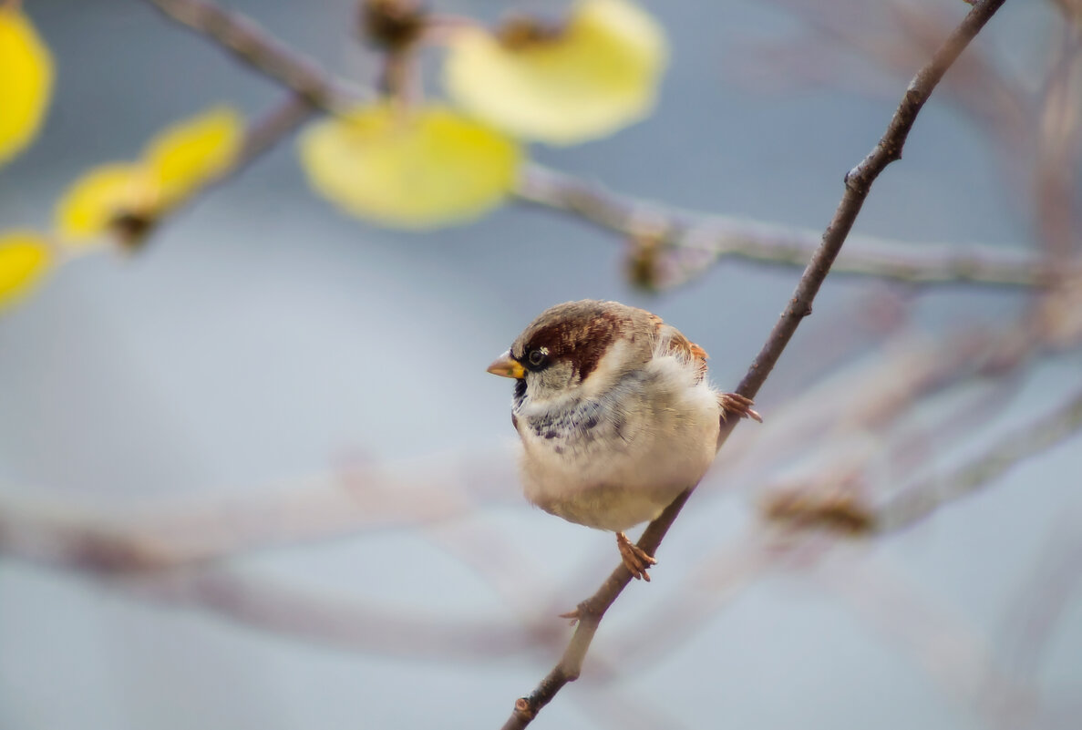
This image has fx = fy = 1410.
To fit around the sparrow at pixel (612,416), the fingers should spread 0.073 meters.
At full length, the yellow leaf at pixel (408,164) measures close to 0.064 meters.
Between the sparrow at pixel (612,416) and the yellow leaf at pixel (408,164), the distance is 0.106 meters.
